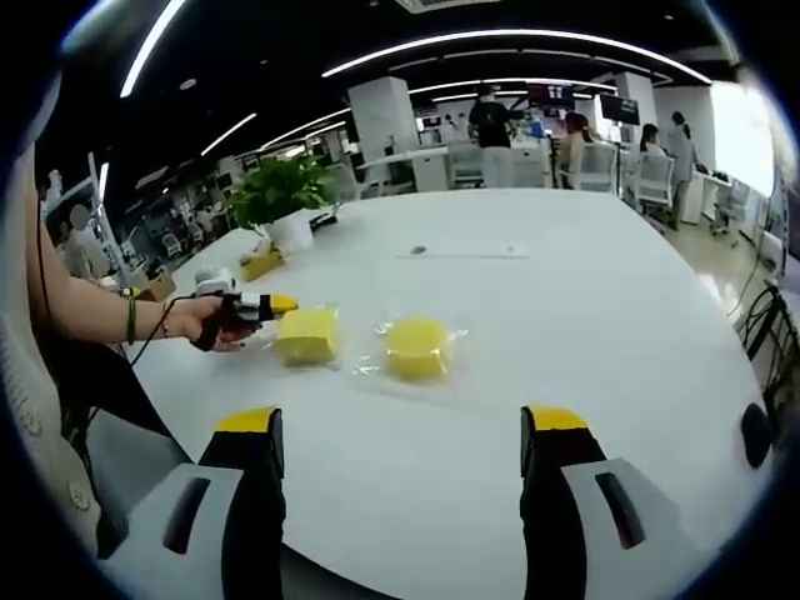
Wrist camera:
Operator: If I want a cropped picture showing the yellow silicone block at (418, 346) without the potted plant, should I cut from the right or left side?
Robot: Left.
Operator: In the camera view, does sliding the potted plant away from the yellow silicone block at (418, 346) mean moving it left or right?
Robot: Left.
